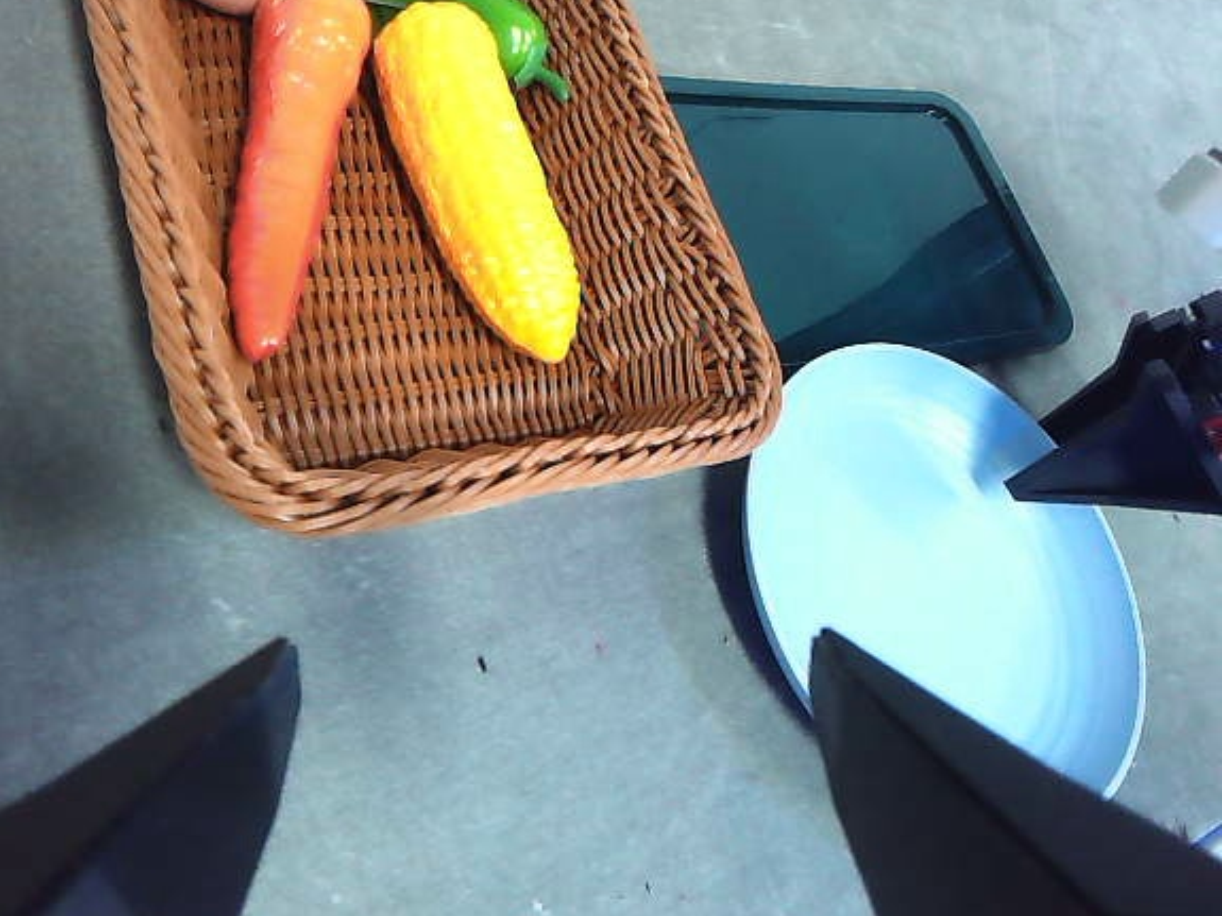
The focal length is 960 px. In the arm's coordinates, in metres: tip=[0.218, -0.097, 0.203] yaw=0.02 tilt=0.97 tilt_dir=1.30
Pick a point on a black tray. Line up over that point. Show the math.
Black tray: at (849, 215)
Where the gripper would land: (309, 860)
Gap right in the image ≈ 0.228 m
Gap up in the image ≈ 0.308 m
Image right, in the arm's axes = (cos(yaw), sin(yaw)) = (cos(0.02), sin(0.02)) = (1.000, 0.020)
Image up, in the arm's axes = (-sin(yaw), cos(yaw)) = (-0.020, 1.000)
Move = gap right × image right + gap up × image up = 0.228 × (1.000, 0.020) + 0.308 × (-0.020, 1.000) = (0.222, 0.313) m
Target = tip + move = (0.218, -0.097) + (0.222, 0.313) = (0.440, 0.216) m
Length of the move = √(0.222² + 0.313²) = 0.384 m
Lined up before the move (within 0.02 m)? 0.384 ≥ 0.02, so no
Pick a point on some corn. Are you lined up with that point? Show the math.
Corn: at (474, 173)
Where the gripper would land: (309, 860)
Gap right in the image ≈ 0.016 m
Gap up in the image ≈ 0.205 m
Image right, in the arm's axes = (cos(yaw), sin(yaw)) = (cos(0.02), sin(0.02)) = (1.000, 0.020)
Image up, in the arm's axes = (-sin(yaw), cos(yaw)) = (-0.020, 1.000)
Move = gap right × image right + gap up × image up = 0.016 × (1.000, 0.020) + 0.205 × (-0.020, 1.000) = (0.012, 0.205) m
Target = tip + move = (0.218, -0.097) + (0.012, 0.205) = (0.230, 0.108) m
Length of the move = √(0.012² + 0.205²) = 0.205 m
Lined up (within 0.02 m)? 0.205 ≥ 0.02, so no
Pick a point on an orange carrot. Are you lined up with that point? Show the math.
Orange carrot: at (290, 151)
Where the gripper would land: (309, 860)
Gap right in the image ≈ -0.043 m
Gap up in the image ≈ 0.201 m
Image right, in the arm's axes = (cos(yaw), sin(yaw)) = (cos(0.02), sin(0.02)) = (1.000, 0.020)
Image up, in the arm's axes = (-sin(yaw), cos(yaw)) = (-0.020, 1.000)
Move = gap right × image right + gap up × image up = -0.043 × (1.000, 0.020) + 0.201 × (-0.020, 1.000) = (-0.047, 0.200) m
Target = tip + move = (0.218, -0.097) + (-0.047, 0.200) = (0.171, 0.103) m
Length of the move = √((-0.047)² + 0.200²) = 0.205 m
Lined up (within 0.02 m)? 0.205 ≥ 0.02, so no
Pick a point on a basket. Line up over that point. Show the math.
Basket: at (202, 375)
Where the gripper would land: (309, 860)
Gap right in the image ≈ -0.053 m
Gap up in the image ≈ 0.103 m
Image right, in the arm's axes = (cos(yaw), sin(yaw)) = (cos(0.02), sin(0.02)) = (1.000, 0.020)
Image up, in the arm's axes = (-sin(yaw), cos(yaw)) = (-0.020, 1.000)
Move = gap right × image right + gap up × image up = -0.053 × (1.000, 0.020) + 0.103 × (-0.020, 1.000) = (-0.055, 0.102) m
Target = tip + move = (0.218, -0.097) + (-0.055, 0.102) = (0.163, 0.005) m
Length of the move = √((-0.055)² + 0.102²) = 0.116 m
Lined up before the move (within 0.02 m)? 0.116 ≥ 0.02, so no
